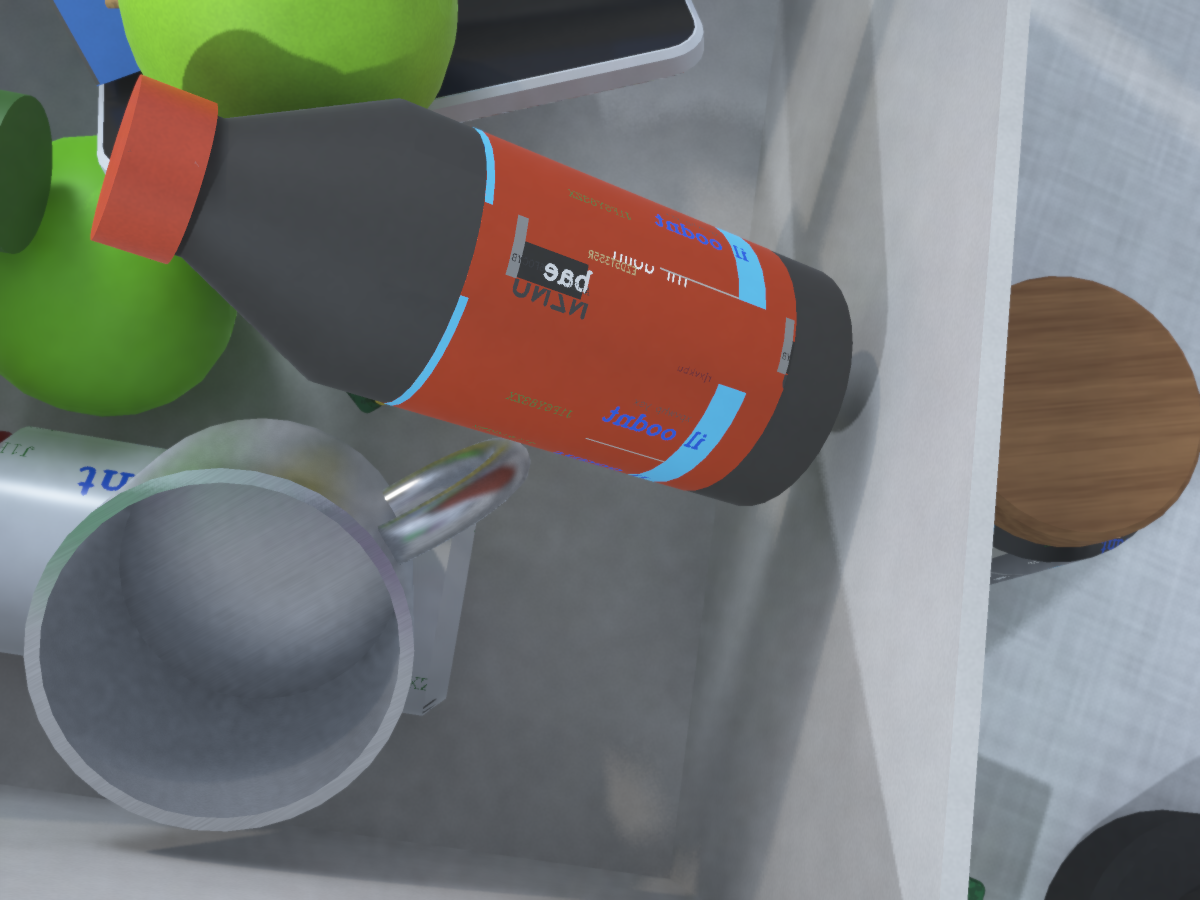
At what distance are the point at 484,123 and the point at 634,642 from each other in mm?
192

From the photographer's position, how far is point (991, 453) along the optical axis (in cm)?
21.1

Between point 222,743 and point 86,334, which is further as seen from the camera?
point 86,334

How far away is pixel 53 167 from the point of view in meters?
0.34

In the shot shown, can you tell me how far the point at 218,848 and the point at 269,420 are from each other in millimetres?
107

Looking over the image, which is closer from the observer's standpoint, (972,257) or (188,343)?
(972,257)

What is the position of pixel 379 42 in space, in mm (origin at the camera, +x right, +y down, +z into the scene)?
(-42, -77, 237)

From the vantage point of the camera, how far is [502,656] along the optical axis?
407 millimetres

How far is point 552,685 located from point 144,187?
242 mm

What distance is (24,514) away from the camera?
0.34 meters

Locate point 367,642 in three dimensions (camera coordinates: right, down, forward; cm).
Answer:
(-6.3, 5.2, 33.8)

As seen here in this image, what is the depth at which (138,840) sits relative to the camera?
0.29 metres

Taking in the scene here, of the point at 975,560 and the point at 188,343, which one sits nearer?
the point at 975,560

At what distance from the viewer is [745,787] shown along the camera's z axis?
323 millimetres

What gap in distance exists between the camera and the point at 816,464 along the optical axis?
308 millimetres

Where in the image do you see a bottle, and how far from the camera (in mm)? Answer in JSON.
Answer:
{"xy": [490, 286], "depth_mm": 220}

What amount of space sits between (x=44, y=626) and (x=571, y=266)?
132 millimetres

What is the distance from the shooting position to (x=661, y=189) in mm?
451
